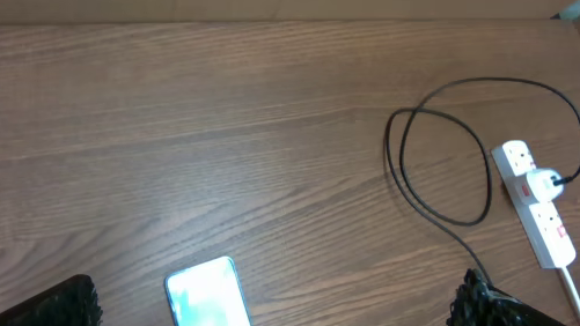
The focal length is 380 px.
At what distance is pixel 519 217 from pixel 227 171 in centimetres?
48.2

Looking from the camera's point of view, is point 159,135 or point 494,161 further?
point 494,161

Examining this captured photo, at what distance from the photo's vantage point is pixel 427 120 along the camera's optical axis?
0.61 meters

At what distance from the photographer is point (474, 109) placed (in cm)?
66.0

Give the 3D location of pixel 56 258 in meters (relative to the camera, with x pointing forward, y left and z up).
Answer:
(0.373, 0.237, -0.097)

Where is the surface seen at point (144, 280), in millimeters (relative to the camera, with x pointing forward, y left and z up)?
(395, 155, -125)

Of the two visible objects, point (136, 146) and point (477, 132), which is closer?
point (136, 146)

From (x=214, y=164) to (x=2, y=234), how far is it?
0.23 m

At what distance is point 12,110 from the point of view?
401 millimetres

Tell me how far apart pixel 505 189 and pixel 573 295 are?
0.627 ft

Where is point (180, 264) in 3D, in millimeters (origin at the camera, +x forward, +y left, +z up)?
(413, 122, -112)

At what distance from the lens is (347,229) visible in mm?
500

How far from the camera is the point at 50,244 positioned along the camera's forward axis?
375 millimetres

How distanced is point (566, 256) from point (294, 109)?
0.48m

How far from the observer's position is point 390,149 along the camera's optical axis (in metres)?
0.57

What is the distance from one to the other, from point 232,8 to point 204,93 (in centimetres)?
12.9

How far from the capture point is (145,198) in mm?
422

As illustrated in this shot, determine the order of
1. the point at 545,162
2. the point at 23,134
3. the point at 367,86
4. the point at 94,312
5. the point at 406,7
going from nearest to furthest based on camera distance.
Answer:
the point at 94,312, the point at 23,134, the point at 367,86, the point at 406,7, the point at 545,162

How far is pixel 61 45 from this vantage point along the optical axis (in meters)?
0.44

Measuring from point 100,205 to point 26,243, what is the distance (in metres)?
0.08

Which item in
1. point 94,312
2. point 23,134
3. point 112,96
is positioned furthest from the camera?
point 112,96

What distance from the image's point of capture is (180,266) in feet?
1.35
